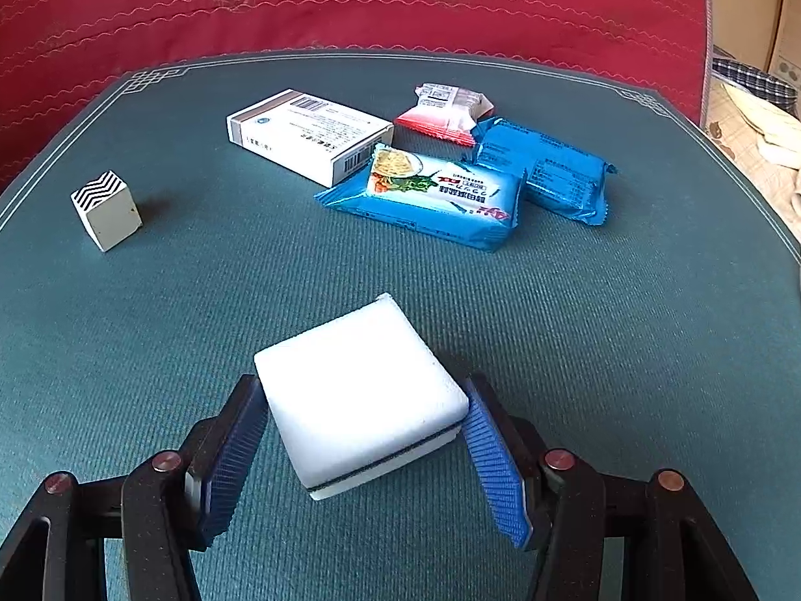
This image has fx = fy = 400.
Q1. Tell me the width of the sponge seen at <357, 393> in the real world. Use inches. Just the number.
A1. 1.9

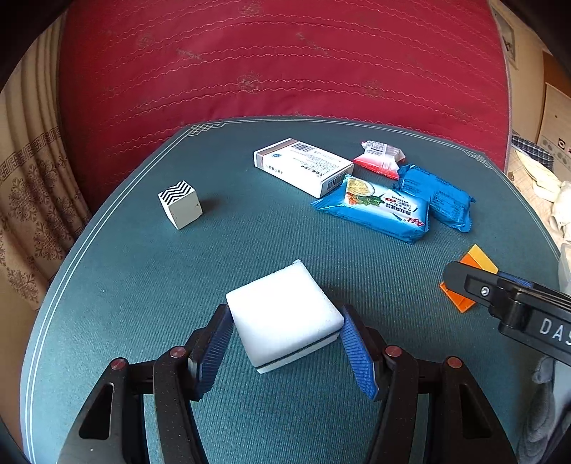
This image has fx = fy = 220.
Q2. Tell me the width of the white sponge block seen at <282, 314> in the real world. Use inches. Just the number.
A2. 1.9

